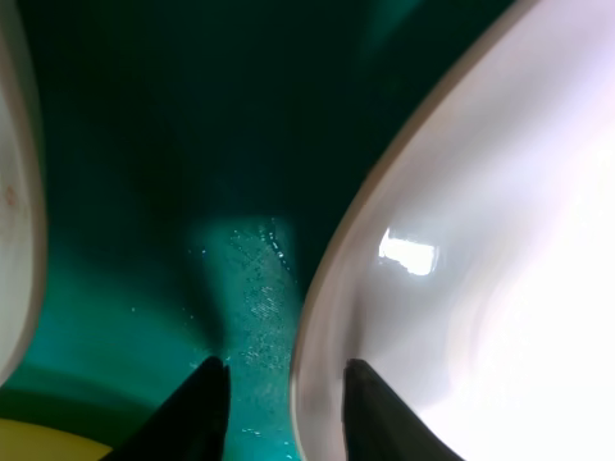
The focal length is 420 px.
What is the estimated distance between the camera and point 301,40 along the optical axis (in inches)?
2.50

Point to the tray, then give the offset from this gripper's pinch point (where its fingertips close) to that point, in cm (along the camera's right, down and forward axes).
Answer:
(195, 153), offset (-1.4, -4.8, -2.2)

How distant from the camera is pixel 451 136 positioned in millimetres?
72

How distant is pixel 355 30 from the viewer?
63 mm

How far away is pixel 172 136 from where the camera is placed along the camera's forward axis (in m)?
0.07

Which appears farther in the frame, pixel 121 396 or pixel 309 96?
pixel 121 396

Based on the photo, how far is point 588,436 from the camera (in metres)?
0.12

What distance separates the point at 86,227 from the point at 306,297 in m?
0.05

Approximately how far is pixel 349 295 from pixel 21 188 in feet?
0.21

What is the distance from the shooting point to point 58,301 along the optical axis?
0.09 metres

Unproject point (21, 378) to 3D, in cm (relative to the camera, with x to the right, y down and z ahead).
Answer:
(-7.5, 3.9, 10.4)

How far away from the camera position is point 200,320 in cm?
9.5

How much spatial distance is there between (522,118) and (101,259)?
0.08 meters

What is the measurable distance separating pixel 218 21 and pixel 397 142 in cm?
3.4

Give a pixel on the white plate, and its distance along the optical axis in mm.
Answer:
(515, 231), 82 mm

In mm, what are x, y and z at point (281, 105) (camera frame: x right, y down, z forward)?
(-4, -21, 69)

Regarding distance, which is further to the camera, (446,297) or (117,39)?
(446,297)

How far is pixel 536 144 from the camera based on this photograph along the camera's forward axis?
7.3 centimetres

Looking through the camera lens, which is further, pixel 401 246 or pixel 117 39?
pixel 401 246
